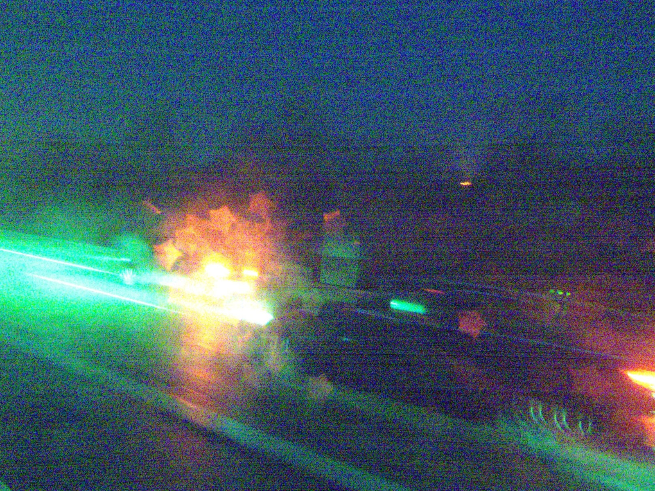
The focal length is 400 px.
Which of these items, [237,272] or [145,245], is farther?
[145,245]

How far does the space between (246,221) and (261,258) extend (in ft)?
8.61

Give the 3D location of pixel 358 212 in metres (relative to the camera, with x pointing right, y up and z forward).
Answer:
(1.92, 1.94, 25.26)

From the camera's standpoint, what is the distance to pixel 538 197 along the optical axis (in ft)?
58.7

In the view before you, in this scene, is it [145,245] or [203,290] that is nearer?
[203,290]

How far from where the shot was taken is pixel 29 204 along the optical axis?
3353 centimetres

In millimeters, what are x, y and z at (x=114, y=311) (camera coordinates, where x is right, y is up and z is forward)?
(-4119, -1235, 7562)

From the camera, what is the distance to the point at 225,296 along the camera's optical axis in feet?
33.7

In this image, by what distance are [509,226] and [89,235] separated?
28.4 m

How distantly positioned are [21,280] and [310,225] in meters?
14.8

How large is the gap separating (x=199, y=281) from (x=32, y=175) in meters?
40.5

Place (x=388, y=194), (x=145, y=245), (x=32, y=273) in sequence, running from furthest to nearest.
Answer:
(x=145, y=245)
(x=388, y=194)
(x=32, y=273)

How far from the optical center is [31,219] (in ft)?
108

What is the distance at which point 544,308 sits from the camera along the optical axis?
3.93 meters

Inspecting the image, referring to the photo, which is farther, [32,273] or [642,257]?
[642,257]

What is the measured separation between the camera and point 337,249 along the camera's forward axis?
1548cm

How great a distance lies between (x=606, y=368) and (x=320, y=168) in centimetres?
1887

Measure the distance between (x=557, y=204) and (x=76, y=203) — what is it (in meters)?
33.0

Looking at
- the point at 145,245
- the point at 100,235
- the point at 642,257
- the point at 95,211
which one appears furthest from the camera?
the point at 95,211

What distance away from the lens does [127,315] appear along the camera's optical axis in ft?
24.4

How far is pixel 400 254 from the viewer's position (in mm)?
19487

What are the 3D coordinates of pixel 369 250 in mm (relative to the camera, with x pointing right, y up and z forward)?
(2057, -241, 20245)

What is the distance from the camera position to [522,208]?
1614 cm
